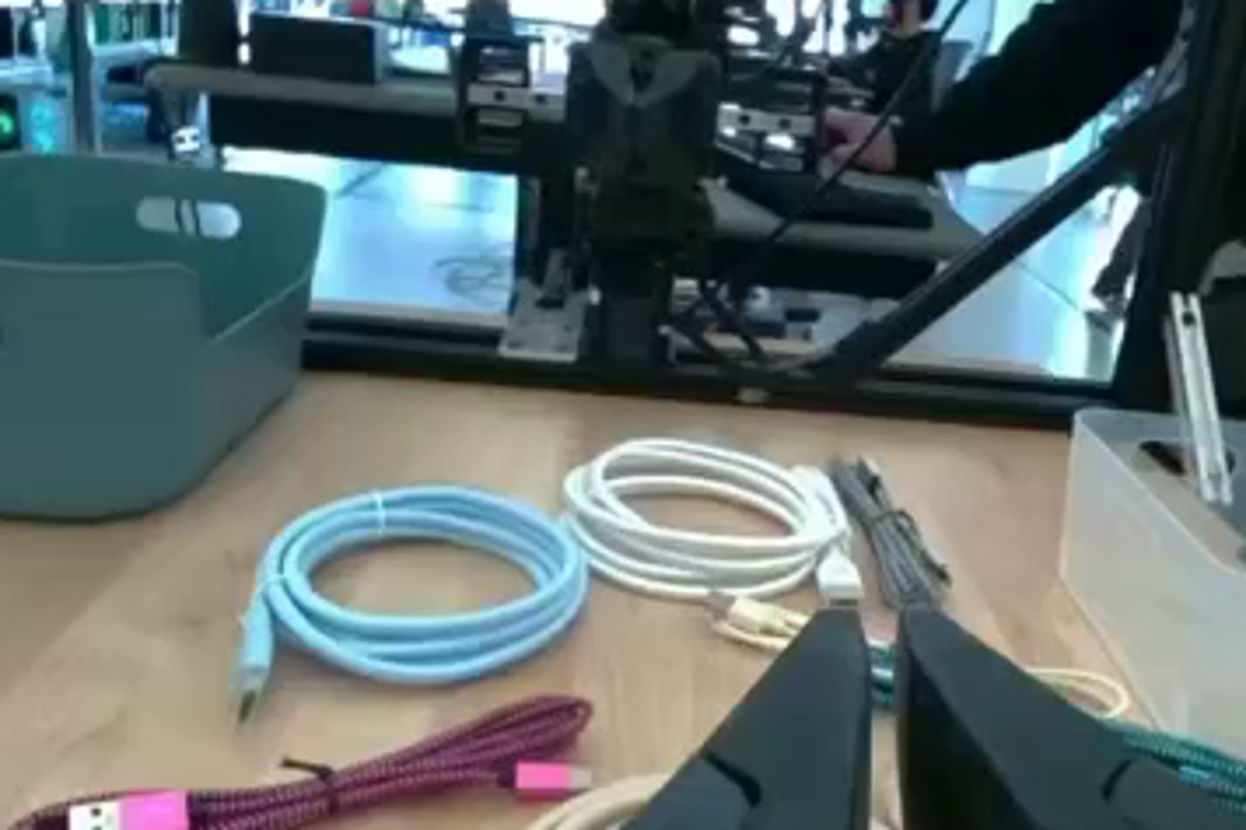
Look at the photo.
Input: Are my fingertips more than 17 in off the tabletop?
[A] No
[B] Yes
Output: A
